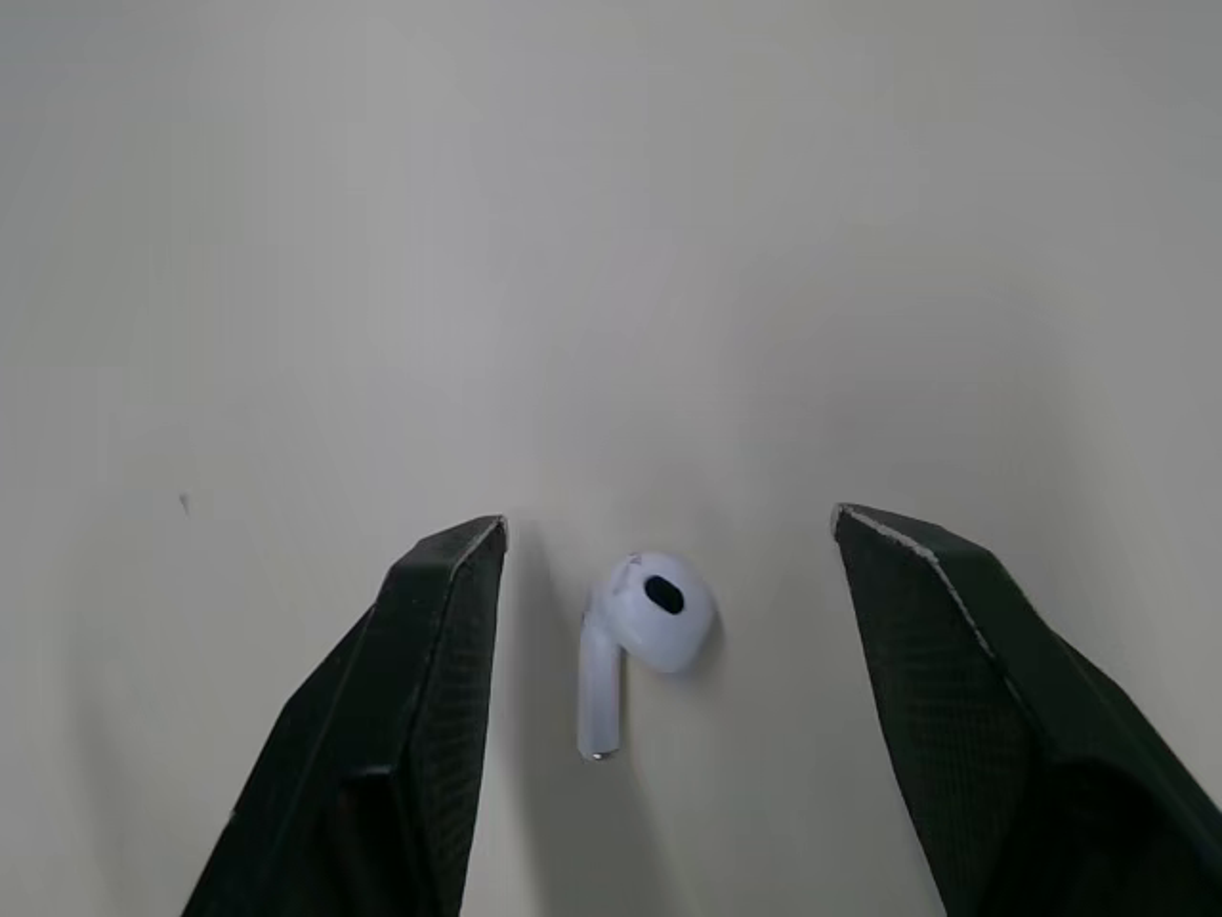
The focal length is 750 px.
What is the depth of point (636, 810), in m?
0.108
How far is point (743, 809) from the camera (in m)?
0.105
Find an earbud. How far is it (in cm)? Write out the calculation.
Location: (655, 610)
Endpoints: (578, 701), (692, 570)
Size in pixels = √((692 − 578)² + (701 − 570)²) = 174 px
True size ≈ 2.5 cm
Depth = focal length × true size / size in pixels = 750 × 2.5 / 174 = 10.8 cm
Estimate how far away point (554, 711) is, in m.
0.111
